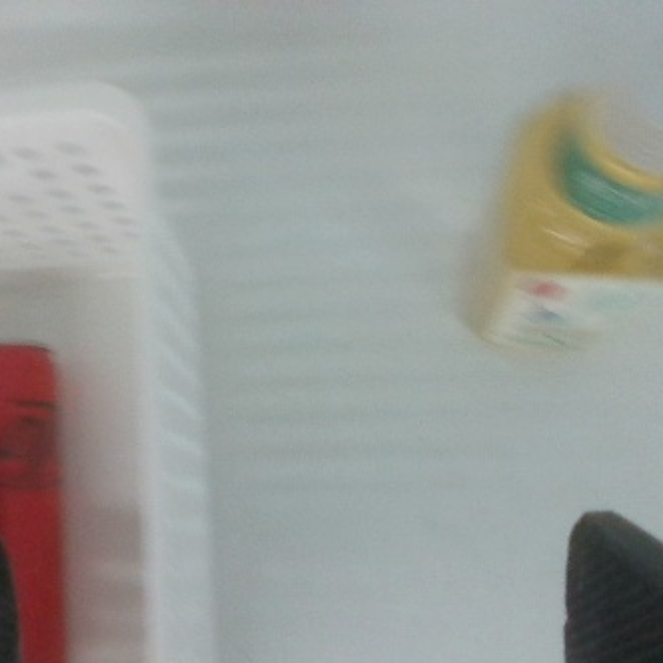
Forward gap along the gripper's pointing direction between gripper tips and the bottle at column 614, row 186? 0.124 m forward.
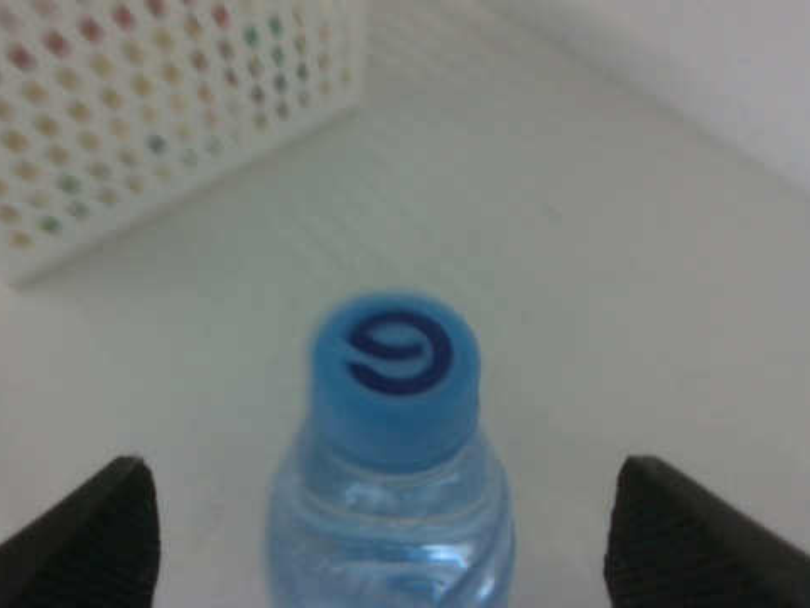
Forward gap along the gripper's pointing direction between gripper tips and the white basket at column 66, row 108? 0.230 m forward.
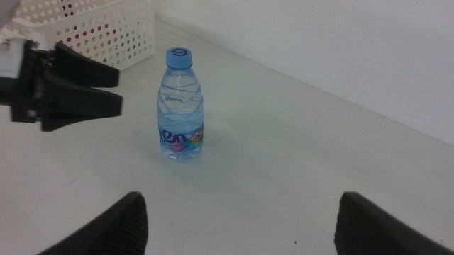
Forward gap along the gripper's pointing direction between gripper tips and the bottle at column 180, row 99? 0.285 m forward.
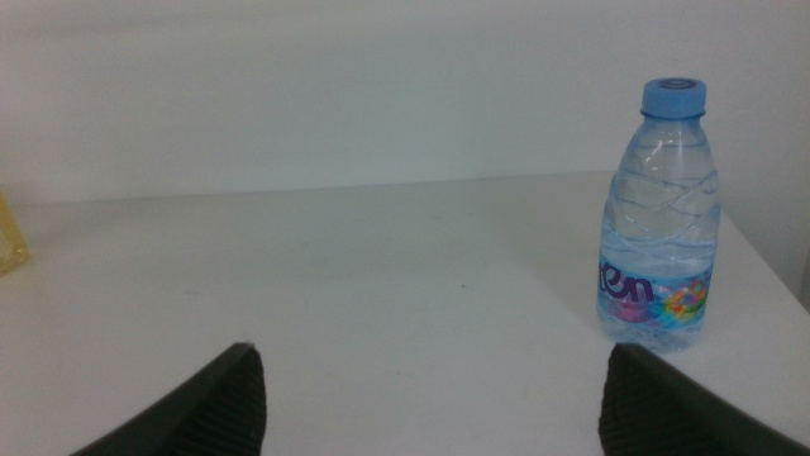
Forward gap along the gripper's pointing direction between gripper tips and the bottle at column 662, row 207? 0.201 m forward.
